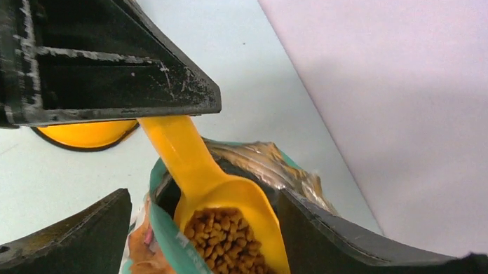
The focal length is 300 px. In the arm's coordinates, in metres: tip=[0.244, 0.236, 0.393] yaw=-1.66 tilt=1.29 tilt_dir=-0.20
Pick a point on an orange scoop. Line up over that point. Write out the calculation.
Orange scoop: at (221, 193)
Spot straight below the gripper: (199, 196)
Offset right in the image ≈ 0.013 m
Offset up in the image ≈ 0.004 m
Image right, in the arm's axes = (cos(yaw), sin(yaw)) = (cos(-1.66), sin(-1.66)) = (-0.089, -0.996)
Image up, in the arm's axes = (-sin(yaw), cos(yaw)) = (0.996, -0.089)
Move = offset right * image right + offset up * image up = 0.013 * (-0.089, -0.996) + 0.004 * (0.996, -0.089) = (0.003, -0.013) m
Goal = tip + move = (0.244, 0.236) + (0.003, -0.013) = (0.247, 0.223) m
Distance to move = sqrt(0.003^2 + (-0.013)^2) = 0.013 m
Lined up already (within 0.02 m)? 0.013 < 0.02, so yes
